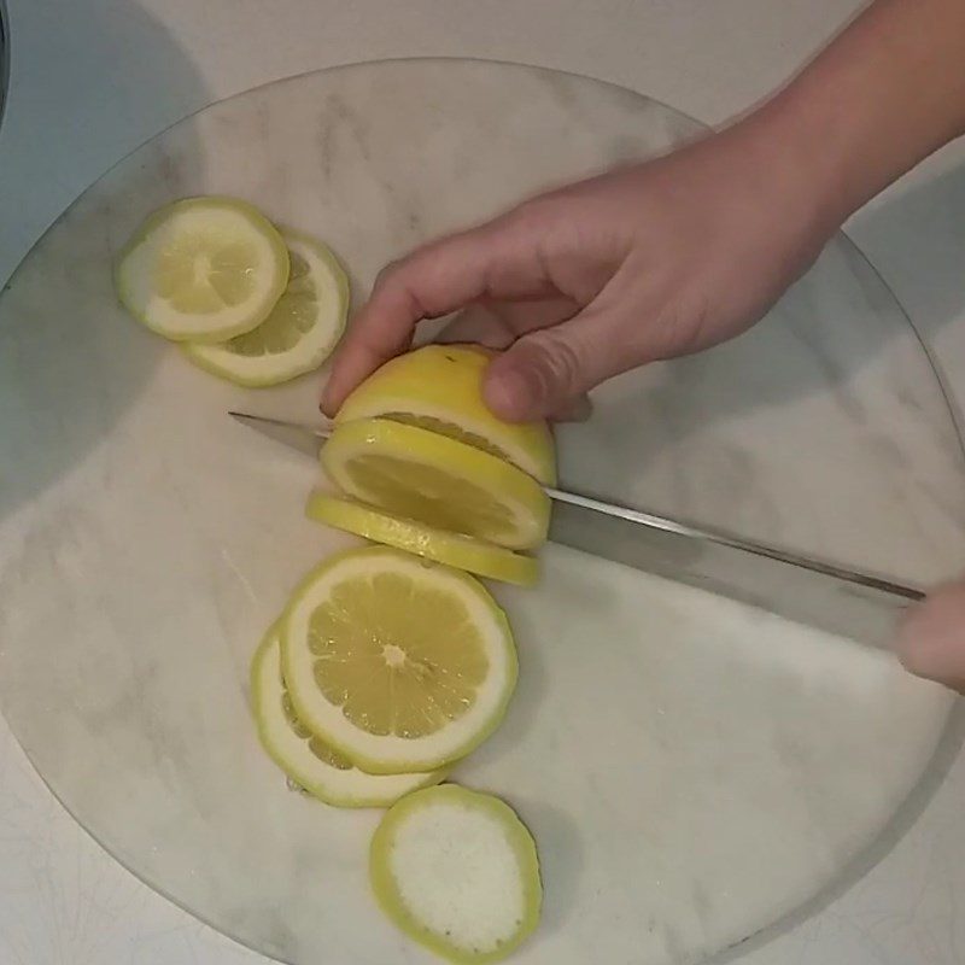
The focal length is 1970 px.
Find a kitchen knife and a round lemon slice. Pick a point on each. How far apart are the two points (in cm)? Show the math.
Kitchen knife: pixel (697, 557), depth ≈ 56.4 cm
Round lemon slice: pixel (397, 660), depth ≈ 55.5 cm
Offset in the image plane ≈ 9.0 cm
Depth offset = 56.4 - 55.5 = 0.9 cm
Distance = √(offset in the image plane² + depth offset²) = √(9.0² + 0.9²) = 9.0 cm
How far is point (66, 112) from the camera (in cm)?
62.8
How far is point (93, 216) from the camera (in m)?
0.601
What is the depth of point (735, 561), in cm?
56.0
